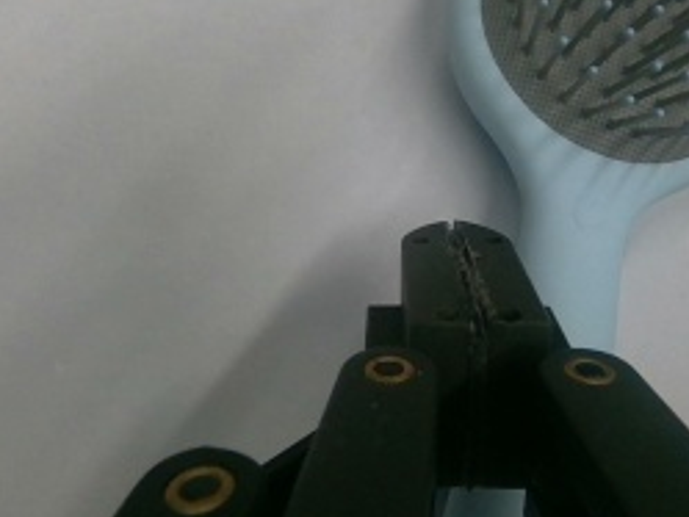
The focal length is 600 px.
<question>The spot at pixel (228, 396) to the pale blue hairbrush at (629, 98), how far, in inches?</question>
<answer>Roughly 3.4 inches</answer>
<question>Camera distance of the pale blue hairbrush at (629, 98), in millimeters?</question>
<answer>Roughly 93 millimeters</answer>
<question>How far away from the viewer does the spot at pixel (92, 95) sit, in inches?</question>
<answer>Roughly 5.0 inches</answer>
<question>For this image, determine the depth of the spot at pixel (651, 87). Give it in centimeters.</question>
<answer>Roughly 9.3 centimeters</answer>
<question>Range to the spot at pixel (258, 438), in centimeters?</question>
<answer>Roughly 11.0 centimeters</answer>
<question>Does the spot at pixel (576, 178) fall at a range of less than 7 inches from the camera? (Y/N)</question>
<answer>Y</answer>
